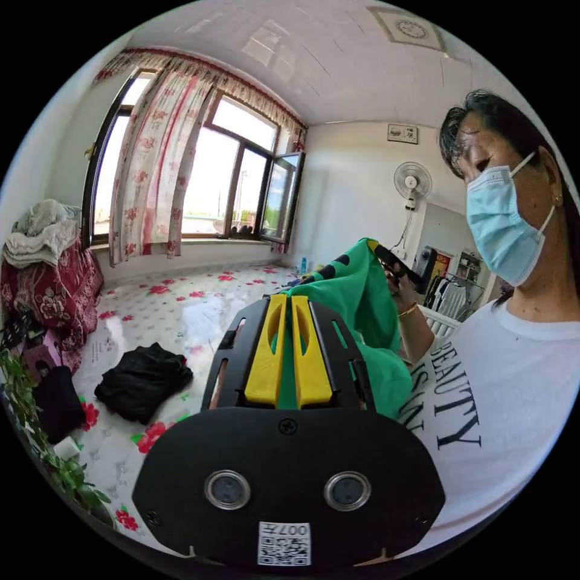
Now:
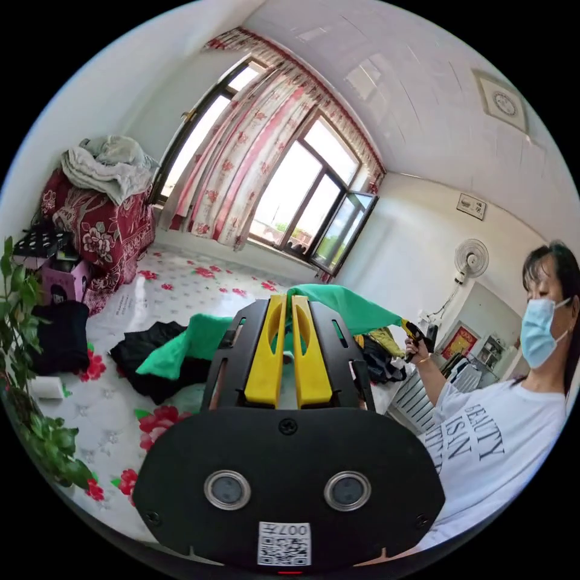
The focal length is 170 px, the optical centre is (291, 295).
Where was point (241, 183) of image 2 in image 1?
[158, 188]
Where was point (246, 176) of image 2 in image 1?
[161, 180]
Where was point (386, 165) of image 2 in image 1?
[305, 120]
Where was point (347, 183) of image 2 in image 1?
[271, 149]
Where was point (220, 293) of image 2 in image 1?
[178, 303]
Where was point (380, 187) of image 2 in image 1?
[305, 143]
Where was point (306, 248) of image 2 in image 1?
[251, 226]
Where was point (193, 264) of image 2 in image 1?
[146, 286]
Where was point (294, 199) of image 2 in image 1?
[222, 184]
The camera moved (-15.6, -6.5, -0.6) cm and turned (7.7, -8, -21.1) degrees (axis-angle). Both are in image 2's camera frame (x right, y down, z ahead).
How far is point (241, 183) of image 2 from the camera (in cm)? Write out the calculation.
In image 1: (158, 188)
Lens distortion: too large to triangulate
Depth ≈ 158.5 cm
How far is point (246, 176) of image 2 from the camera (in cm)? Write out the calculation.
In image 1: (161, 180)
Lens distortion: too large to triangulate
Depth ≈ 156.3 cm
